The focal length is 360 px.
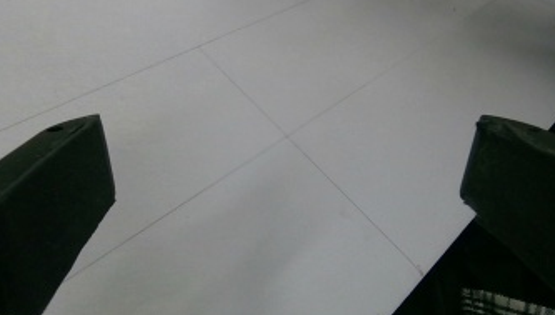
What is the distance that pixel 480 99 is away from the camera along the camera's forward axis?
0.909 feet

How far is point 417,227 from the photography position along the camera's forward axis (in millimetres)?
207

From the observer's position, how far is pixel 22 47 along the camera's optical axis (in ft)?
0.73

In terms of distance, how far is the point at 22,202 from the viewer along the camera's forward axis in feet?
0.20

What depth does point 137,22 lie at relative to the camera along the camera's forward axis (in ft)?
0.83

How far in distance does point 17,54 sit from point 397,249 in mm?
254

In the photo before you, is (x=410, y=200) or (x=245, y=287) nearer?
(x=245, y=287)

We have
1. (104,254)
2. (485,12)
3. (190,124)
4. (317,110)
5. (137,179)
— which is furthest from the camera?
(485,12)

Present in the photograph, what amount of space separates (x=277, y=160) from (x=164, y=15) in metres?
0.14

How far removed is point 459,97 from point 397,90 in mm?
50

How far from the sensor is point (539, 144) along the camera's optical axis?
0.227 feet

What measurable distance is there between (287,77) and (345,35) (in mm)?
72

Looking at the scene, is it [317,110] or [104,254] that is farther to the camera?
[317,110]

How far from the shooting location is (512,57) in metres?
0.32

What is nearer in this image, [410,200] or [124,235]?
[124,235]

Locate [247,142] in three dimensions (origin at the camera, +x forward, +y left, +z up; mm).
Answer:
(216, 18, 9)

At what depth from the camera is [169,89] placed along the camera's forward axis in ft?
0.74

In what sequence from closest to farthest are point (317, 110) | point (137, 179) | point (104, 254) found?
1. point (104, 254)
2. point (137, 179)
3. point (317, 110)

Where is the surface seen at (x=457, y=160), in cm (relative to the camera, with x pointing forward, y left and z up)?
(24.0, -11.7, -0.2)

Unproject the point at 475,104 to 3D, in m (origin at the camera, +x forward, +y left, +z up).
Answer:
(0.273, -0.147, 0.039)

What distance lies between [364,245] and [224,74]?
14.0cm

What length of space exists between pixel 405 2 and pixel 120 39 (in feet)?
0.80

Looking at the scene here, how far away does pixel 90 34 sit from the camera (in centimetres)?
23.9
